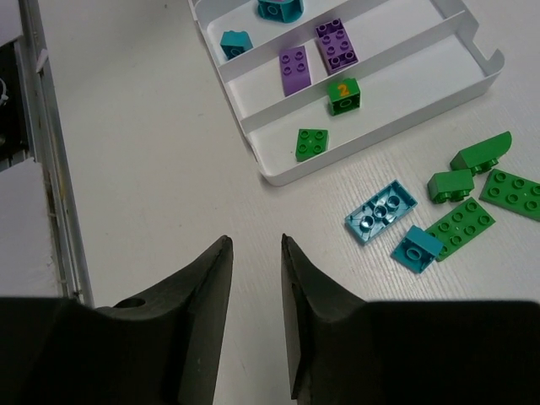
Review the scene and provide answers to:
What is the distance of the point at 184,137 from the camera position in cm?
42.2

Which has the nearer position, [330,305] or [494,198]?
[330,305]

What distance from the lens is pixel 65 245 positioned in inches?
16.94

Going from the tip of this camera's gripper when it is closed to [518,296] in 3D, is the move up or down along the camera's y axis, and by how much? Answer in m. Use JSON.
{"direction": "down", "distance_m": 0.064}

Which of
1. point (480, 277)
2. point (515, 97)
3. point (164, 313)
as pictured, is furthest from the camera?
point (515, 97)

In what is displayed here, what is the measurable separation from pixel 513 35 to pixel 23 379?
1.554 ft

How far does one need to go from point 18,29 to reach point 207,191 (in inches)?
18.21

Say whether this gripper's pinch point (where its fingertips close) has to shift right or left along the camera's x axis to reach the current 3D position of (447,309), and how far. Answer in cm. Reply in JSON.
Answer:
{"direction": "right", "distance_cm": 2.5}

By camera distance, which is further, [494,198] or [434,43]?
[434,43]

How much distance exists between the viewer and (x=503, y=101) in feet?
1.11

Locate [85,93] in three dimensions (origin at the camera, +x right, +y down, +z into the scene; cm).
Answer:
(-27.2, -16.9, 48.3)

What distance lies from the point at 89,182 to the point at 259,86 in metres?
0.26

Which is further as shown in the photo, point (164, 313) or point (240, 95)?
point (240, 95)

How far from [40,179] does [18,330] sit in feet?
1.72

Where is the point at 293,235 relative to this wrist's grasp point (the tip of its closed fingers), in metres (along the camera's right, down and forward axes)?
(0.031, 0.014, 0.209)

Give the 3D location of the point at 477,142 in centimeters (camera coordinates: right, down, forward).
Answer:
(21.2, -6.7, 33.6)

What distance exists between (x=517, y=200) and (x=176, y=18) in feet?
1.58

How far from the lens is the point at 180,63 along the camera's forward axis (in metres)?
0.45

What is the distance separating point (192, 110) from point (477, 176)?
0.34 m

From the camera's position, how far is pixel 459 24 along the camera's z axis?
1.159ft

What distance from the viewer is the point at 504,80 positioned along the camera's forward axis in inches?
13.50

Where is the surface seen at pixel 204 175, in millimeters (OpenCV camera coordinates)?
(-80, -38, 402)

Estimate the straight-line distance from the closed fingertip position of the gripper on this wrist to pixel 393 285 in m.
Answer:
0.22

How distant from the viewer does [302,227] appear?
0.36 m

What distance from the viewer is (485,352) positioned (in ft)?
0.10

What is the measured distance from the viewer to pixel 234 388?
13.21 inches

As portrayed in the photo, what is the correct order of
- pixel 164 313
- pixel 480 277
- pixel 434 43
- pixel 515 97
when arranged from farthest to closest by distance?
pixel 434 43 → pixel 515 97 → pixel 480 277 → pixel 164 313
